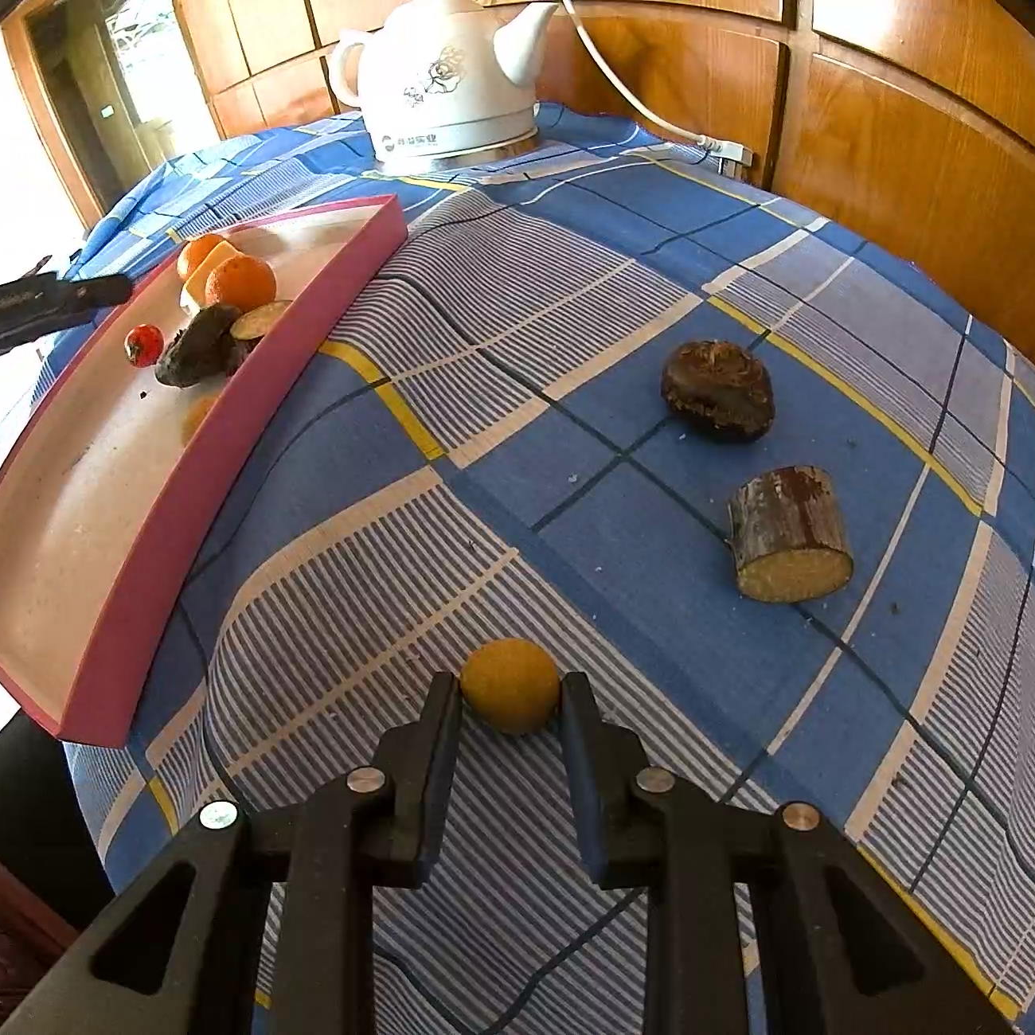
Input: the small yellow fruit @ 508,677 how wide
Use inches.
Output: Close to 0.9 inches.
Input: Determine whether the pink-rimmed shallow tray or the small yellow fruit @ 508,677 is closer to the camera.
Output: It looks like the small yellow fruit is nearer.
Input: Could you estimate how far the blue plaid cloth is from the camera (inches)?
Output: Close to 6.4 inches.
